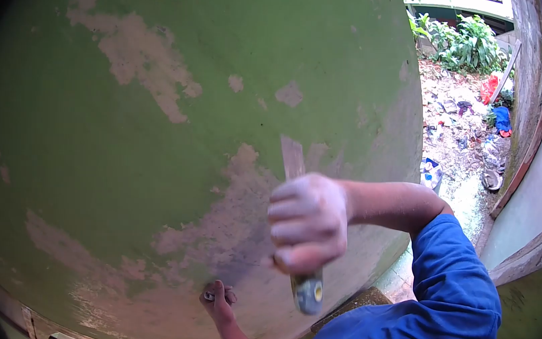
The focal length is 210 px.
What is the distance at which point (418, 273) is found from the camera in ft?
0.70

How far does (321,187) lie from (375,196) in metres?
0.09

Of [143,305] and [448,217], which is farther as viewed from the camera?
[143,305]

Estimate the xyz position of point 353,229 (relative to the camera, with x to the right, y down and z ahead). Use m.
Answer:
(0.252, 0.185, 0.578)

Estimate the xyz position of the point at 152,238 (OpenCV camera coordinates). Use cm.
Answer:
(-18.4, 10.5, 26.8)

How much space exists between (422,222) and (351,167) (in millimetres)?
195

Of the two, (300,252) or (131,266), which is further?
(131,266)

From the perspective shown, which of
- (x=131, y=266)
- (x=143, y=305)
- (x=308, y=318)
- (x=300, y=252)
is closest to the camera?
(x=300, y=252)

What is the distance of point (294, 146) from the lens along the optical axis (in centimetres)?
25.3

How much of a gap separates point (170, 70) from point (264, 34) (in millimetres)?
119

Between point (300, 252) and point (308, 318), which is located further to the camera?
point (308, 318)

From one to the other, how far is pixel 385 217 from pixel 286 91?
0.21 metres

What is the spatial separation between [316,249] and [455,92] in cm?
340.9

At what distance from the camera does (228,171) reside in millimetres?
283

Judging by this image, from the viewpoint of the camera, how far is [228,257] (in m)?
0.36

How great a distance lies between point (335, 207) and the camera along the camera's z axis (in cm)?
17.3

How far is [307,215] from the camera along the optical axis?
16.7 centimetres

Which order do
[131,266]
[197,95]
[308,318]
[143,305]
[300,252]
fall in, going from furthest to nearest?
1. [308,318]
2. [143,305]
3. [131,266]
4. [197,95]
5. [300,252]

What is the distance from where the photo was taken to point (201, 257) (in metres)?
0.33

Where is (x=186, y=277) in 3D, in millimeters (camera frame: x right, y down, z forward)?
(-167, 208, 337)

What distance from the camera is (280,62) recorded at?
0.784 feet

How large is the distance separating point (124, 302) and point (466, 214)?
2264 millimetres

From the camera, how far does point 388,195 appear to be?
0.23 metres
